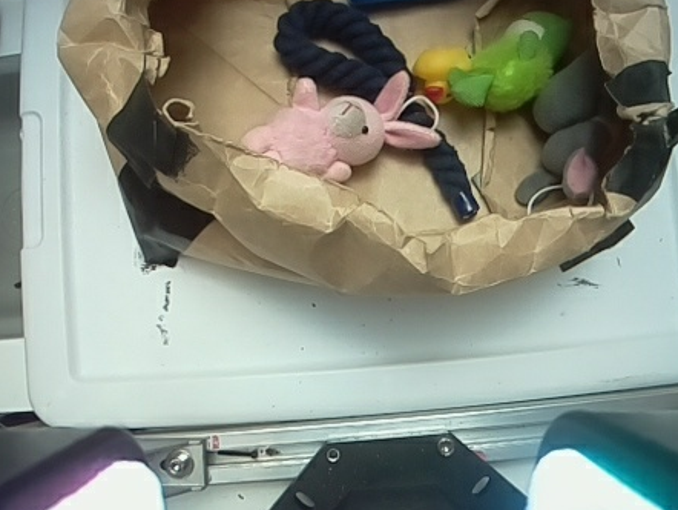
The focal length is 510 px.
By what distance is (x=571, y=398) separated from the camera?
0.884 ft

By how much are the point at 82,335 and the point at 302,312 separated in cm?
12.3

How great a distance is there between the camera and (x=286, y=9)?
29.9 centimetres

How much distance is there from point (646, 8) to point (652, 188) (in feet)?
0.263

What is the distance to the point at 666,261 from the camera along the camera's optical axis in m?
0.278

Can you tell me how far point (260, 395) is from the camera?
267mm

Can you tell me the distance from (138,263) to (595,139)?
246mm

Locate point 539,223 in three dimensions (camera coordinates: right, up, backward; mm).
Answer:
(72, 11, -182)

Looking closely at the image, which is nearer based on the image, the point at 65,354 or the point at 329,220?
the point at 329,220

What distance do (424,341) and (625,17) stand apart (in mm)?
174

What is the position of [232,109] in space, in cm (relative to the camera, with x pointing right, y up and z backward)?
(-6.1, 8.3, -29.1)

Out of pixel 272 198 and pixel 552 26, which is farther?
pixel 552 26

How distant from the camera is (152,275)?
0.902 ft

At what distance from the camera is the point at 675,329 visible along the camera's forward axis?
273 millimetres

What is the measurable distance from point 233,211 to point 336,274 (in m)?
0.046

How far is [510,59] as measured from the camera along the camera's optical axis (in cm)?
25.9

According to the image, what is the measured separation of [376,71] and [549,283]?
15.0 cm

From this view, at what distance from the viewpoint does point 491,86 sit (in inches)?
10.35

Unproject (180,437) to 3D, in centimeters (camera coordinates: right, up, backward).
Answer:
(-8.6, -9.8, -26.7)

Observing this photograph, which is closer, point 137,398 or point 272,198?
point 272,198

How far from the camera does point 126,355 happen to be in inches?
10.63
